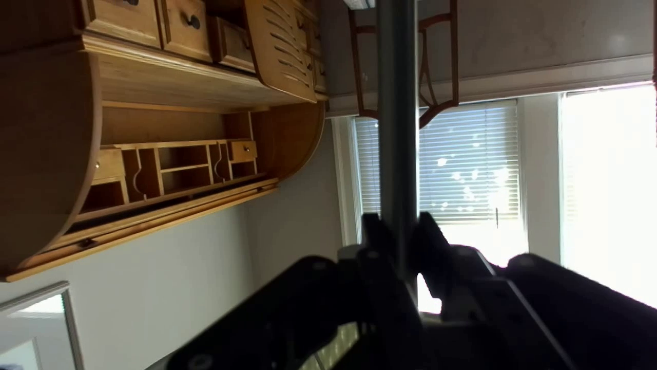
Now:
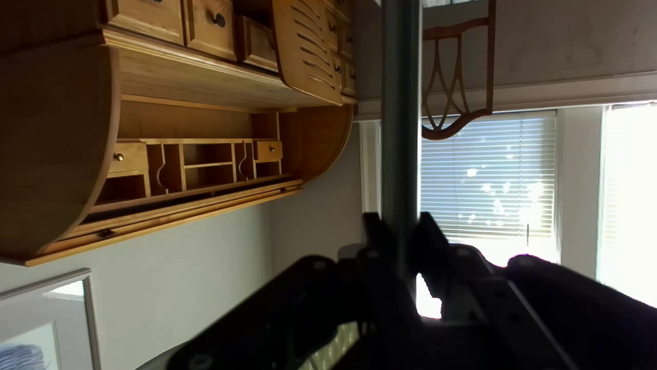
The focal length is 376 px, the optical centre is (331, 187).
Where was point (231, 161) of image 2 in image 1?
[206, 163]
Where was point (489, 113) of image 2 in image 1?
[456, 104]
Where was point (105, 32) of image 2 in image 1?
[84, 37]
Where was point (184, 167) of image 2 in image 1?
[160, 172]
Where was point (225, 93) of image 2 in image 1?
[199, 95]
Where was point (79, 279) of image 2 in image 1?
[57, 293]
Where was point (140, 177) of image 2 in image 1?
[117, 183]
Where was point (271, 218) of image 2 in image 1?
[248, 219]
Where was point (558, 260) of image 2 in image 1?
[527, 241]
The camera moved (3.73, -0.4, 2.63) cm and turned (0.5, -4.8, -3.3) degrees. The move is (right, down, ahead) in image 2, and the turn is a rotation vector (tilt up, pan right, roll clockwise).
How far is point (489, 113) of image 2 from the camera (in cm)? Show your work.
Same point in image 1: (456, 104)
Lens distortion: small
With the camera's turn undone = (456, 104) rotated by (-0.5, 4.8, 3.3) degrees = (496, 113)
Parallax in x = 496 - 489 = 7 px, too small to triangulate
Estimated depth ≈ 134.6 cm
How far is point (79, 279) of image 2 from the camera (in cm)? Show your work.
Same point in image 1: (57, 293)
Lens distortion: small
With the camera's turn undone = (57, 293) rotated by (-0.5, 4.8, 3.3) degrees = (97, 276)
Parallax in x = 97 - 79 = 18 px
Pixels from centre = 97 - 331 = -234 px
Depth = (focal length * move right - pixels from centre * move ahead) / parallax = (376 * 3.73 - (-234) * 2.63) / 18 = (1402.48 - (-615.42)) / 18 = 2017.9 / 18 = 112.1 cm
